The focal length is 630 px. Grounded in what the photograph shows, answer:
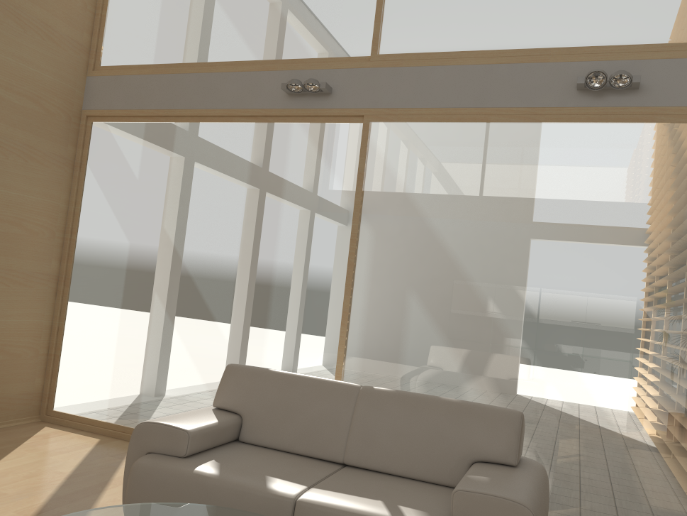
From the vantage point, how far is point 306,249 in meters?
4.64

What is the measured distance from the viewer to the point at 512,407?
13.1ft

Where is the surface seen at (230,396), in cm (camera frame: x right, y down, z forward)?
(-67, 82, 372)

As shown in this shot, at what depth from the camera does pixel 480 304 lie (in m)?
4.14

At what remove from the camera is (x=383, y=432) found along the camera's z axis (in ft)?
11.0

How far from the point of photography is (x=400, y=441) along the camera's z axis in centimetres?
332

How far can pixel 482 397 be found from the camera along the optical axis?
160 inches

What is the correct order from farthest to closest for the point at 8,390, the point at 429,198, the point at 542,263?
the point at 8,390 > the point at 429,198 > the point at 542,263

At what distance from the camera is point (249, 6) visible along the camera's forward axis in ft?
16.5

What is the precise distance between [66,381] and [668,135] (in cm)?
489

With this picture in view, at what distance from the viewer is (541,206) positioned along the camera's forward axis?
406cm

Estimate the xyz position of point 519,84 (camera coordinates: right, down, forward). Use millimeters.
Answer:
(1168, -1150, 4191)

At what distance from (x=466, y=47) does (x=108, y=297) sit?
11.3ft

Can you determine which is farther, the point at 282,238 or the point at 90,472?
the point at 282,238

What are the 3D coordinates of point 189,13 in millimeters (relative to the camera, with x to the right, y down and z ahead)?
(-1280, -2029, 5221)

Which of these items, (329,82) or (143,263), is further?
(143,263)

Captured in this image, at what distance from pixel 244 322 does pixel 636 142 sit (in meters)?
2.96

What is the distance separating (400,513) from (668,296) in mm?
2172

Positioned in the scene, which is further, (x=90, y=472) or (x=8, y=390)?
(x=8, y=390)

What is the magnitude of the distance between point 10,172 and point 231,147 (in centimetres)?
172

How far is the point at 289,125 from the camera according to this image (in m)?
4.79

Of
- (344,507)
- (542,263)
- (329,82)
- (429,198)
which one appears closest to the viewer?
(344,507)

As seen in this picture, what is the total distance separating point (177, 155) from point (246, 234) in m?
0.94
